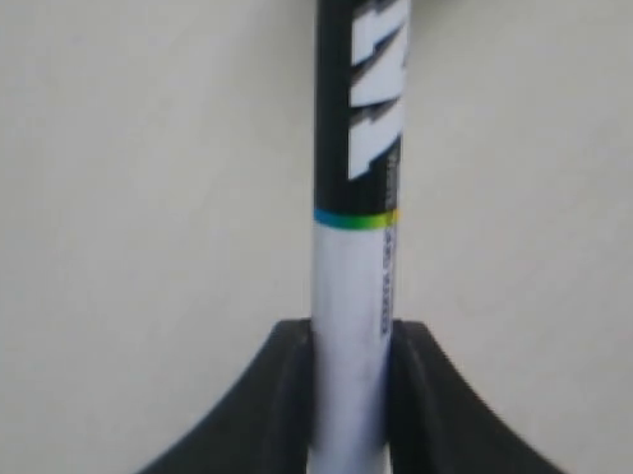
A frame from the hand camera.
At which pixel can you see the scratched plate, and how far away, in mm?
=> no scratched plate in view
